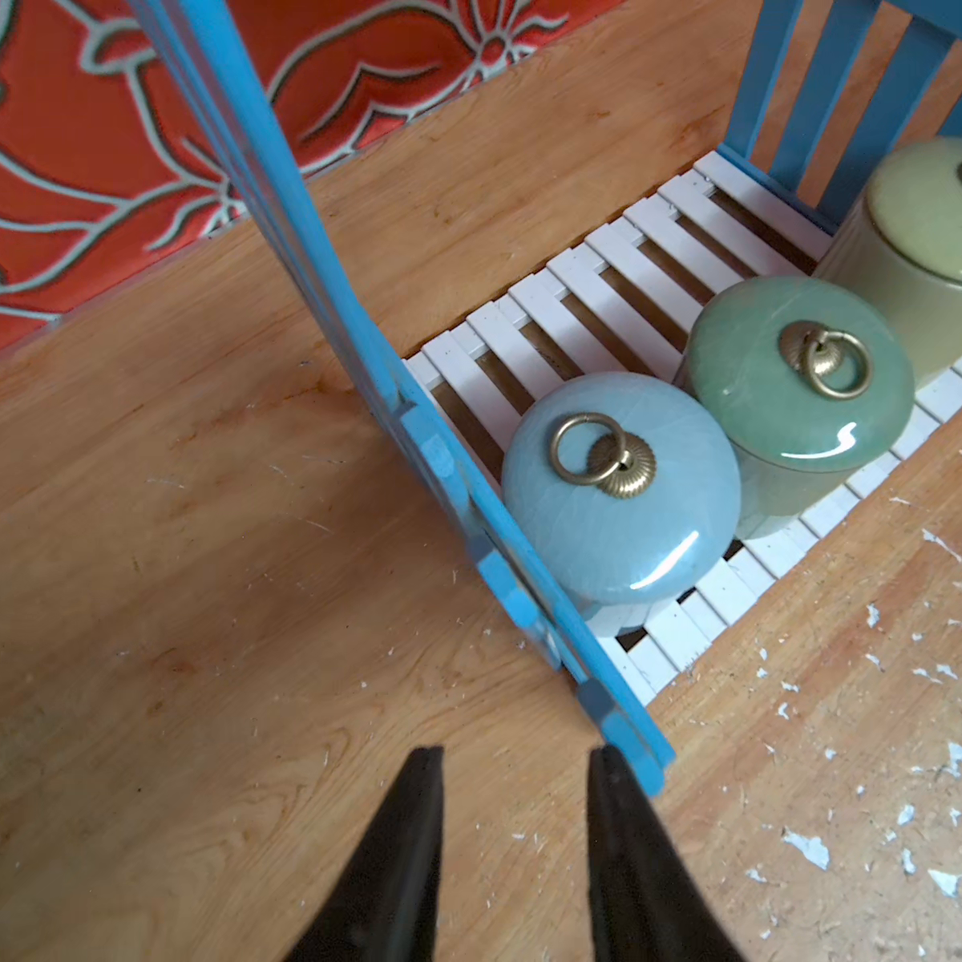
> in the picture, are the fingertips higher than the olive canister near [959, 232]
no
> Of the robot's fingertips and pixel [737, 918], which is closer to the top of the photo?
the robot's fingertips
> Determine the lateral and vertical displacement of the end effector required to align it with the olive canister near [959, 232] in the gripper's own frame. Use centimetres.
right 17.5 cm, then up 6.9 cm
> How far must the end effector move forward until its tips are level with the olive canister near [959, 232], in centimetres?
16.1 cm
